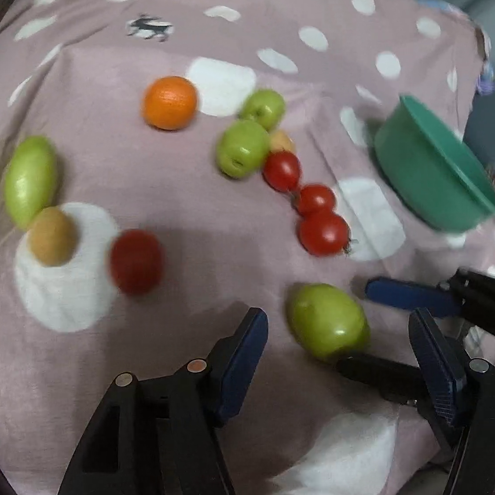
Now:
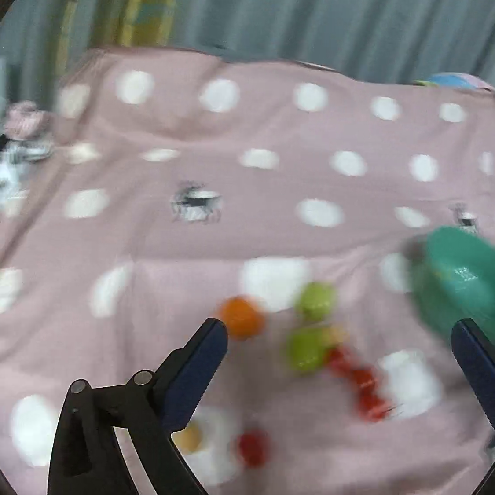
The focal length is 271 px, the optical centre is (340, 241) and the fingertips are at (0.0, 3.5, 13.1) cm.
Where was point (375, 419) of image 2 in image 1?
[328, 248]
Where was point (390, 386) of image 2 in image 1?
[346, 215]
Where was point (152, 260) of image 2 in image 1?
[84, 47]
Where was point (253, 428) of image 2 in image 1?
[157, 237]
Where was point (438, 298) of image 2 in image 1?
[399, 152]
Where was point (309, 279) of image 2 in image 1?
[258, 89]
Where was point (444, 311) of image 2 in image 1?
[405, 164]
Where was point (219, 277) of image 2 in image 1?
[157, 70]
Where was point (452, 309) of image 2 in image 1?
[415, 163]
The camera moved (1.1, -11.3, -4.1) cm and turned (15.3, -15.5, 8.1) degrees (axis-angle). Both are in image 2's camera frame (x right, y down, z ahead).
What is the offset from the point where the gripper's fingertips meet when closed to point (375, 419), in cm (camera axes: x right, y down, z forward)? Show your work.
Match in image 1: (328, 248)
Lens distortion: too large to triangulate
Estimated depth ≈ 20.7 cm
Right of the camera ≈ 3.2 cm
Down from the camera ≈ 16.2 cm
Offset = (right, down, depth) − fingertips = (3.2, 16.2, 20.7) − (0.0, 3.5, 13.1) = (3.2, 12.7, 7.6) cm
Would closing now pinch that exact spot? no
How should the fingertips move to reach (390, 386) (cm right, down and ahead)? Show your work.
Match in image 1: (346, 215)
Lens distortion: too large to triangulate
Estimated depth ≈ 23.9 cm
Right of the camera ≈ 5.0 cm
Down from the camera ≈ 14.5 cm
Offset = (right, down, depth) − fingertips = (5.0, 14.5, 23.9) − (0.0, 3.5, 13.1) = (5.0, 11.0, 10.8) cm
Would closing now pinch that exact spot? no
